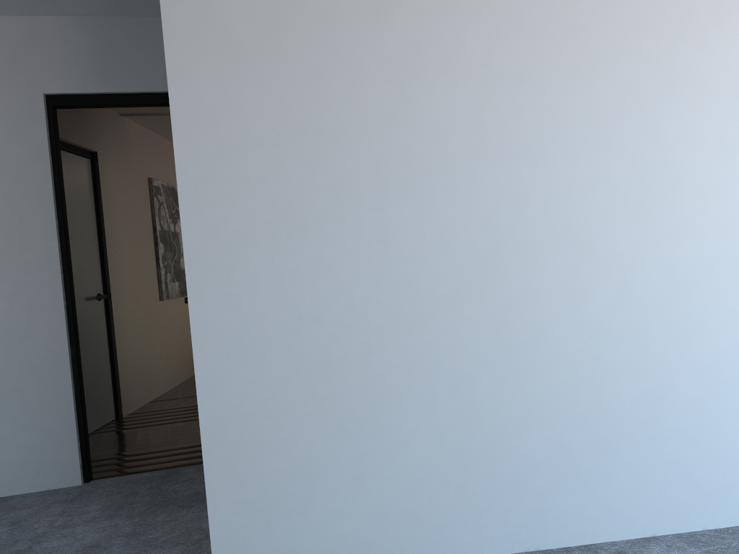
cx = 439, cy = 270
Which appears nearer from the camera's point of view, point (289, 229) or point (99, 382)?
point (289, 229)

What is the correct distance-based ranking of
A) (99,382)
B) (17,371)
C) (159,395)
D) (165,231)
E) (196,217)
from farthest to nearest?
(165,231) → (159,395) → (99,382) → (17,371) → (196,217)

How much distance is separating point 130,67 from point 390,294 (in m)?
2.30

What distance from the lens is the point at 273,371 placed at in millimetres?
2159

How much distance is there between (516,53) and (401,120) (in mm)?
466

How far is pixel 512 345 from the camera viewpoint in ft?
7.30

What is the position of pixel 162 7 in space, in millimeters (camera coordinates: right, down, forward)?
(-917, -873, 2106)

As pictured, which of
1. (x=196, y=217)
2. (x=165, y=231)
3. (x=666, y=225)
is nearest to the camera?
(x=196, y=217)

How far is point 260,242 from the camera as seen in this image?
215 cm

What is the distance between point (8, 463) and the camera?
3319mm

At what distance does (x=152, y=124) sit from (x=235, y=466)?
4.69 m

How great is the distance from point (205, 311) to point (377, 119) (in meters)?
0.87

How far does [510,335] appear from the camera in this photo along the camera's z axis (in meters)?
2.22

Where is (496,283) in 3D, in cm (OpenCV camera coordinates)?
(20, 5, 222)

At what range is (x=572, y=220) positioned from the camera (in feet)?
7.33

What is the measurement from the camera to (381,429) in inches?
86.3

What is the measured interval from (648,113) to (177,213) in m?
5.58

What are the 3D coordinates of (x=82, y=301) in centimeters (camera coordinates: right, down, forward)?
(-259, 22, 461)

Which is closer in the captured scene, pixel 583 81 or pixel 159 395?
pixel 583 81

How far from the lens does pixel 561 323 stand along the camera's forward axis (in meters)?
2.24

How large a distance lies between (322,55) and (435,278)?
33.4 inches

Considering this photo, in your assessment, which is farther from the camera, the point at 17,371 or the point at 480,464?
the point at 17,371

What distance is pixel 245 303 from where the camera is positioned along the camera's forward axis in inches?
84.4
